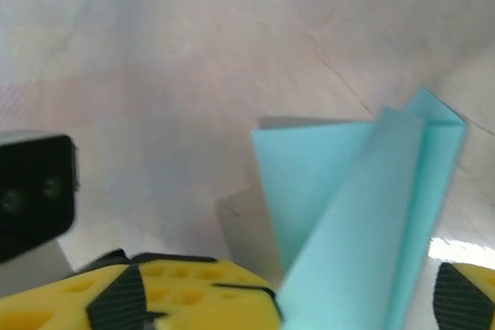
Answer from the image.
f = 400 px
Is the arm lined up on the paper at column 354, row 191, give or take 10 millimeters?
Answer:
No.
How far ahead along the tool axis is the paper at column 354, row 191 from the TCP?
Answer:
32 millimeters.
